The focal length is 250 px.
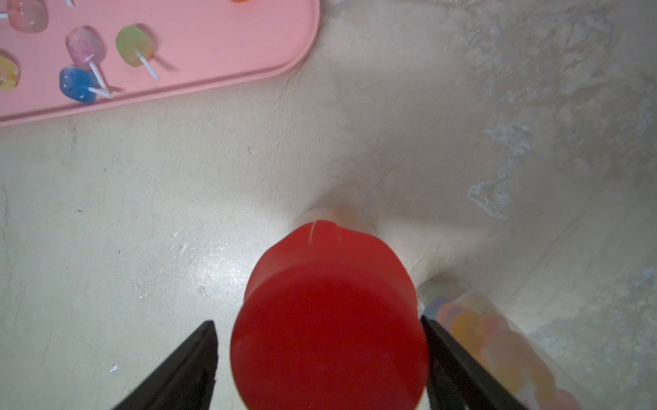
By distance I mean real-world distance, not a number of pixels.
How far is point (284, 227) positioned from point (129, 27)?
6.46 inches

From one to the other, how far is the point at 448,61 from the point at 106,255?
0.280m

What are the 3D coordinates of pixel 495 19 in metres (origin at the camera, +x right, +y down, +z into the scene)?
(0.106, -0.110, 0.160)

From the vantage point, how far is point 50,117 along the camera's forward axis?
17.3 centimetres

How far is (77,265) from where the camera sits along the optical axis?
0.625 ft

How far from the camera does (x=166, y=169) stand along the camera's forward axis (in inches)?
7.00

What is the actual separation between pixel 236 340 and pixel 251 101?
5.66 inches

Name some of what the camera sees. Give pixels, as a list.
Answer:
- red lid (329, 323)

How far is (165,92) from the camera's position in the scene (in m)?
0.168

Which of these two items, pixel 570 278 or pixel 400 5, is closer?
pixel 400 5

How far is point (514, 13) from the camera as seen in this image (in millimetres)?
159

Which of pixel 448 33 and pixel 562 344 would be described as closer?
pixel 448 33

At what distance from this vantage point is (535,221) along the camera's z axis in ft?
0.580

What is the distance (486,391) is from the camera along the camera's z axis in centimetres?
6.6

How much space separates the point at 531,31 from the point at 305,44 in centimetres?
14.4

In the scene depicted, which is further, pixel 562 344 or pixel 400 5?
pixel 562 344

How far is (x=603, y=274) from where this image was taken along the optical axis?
0.180 metres

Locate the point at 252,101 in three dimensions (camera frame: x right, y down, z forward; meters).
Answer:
(-0.053, -0.067, 0.169)
